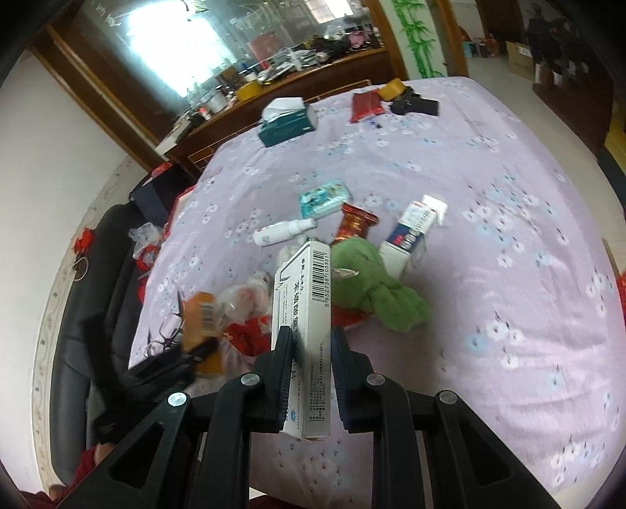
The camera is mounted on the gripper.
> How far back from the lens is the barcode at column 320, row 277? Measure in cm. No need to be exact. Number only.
13
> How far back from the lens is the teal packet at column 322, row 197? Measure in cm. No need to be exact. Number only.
35
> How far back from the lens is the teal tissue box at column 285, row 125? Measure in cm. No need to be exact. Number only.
51
